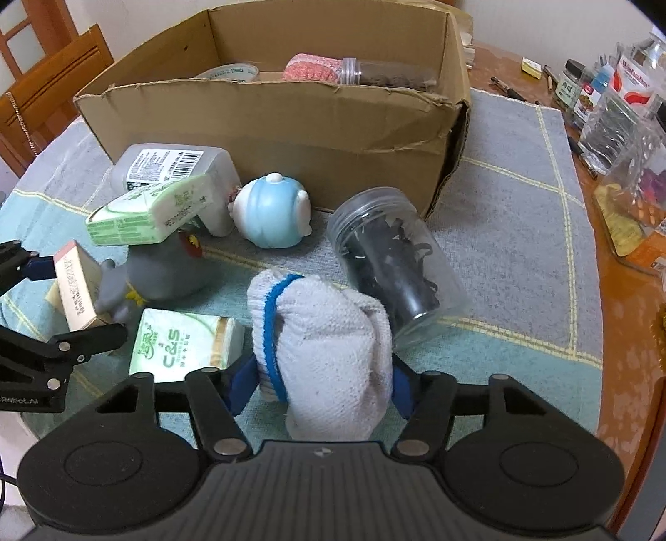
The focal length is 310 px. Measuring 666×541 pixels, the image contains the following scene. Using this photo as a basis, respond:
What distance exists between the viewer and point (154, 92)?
13.7cm

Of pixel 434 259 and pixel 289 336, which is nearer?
pixel 289 336

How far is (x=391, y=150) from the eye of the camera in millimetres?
140

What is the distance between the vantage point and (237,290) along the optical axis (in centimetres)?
19.0

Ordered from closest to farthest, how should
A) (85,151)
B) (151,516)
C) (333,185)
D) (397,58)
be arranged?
(151,516) < (333,185) < (397,58) < (85,151)

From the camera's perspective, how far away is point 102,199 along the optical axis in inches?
9.58

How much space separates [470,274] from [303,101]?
14.4cm

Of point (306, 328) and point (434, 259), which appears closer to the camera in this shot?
point (306, 328)

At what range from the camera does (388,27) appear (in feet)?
0.745

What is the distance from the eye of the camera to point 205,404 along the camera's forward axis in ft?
0.239

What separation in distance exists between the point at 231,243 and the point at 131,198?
83 millimetres

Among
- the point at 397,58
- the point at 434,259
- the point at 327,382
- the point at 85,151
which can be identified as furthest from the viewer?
the point at 85,151

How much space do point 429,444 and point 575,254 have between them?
0.229 meters

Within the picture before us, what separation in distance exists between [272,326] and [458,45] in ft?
0.668

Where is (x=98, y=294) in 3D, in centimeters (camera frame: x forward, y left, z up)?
(15.4, 13.7, -0.6)

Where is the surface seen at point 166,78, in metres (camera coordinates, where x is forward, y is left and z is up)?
(0.246, 0.167, 0.223)

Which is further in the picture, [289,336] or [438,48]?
[438,48]

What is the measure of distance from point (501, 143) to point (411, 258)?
0.209 meters

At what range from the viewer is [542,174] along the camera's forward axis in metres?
0.225

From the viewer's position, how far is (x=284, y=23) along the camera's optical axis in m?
0.251

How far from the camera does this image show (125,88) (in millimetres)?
138

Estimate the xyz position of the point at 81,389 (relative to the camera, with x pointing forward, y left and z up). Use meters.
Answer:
(0.163, 0.172, -0.074)

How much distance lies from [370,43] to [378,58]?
0.066 ft
